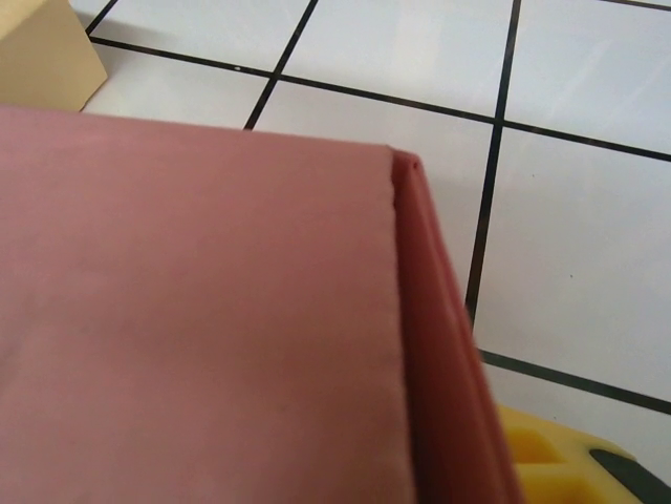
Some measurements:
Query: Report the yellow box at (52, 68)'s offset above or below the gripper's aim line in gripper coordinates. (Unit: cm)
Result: up: 6.6 cm
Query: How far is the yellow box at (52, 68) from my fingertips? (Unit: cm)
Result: 16.6 cm
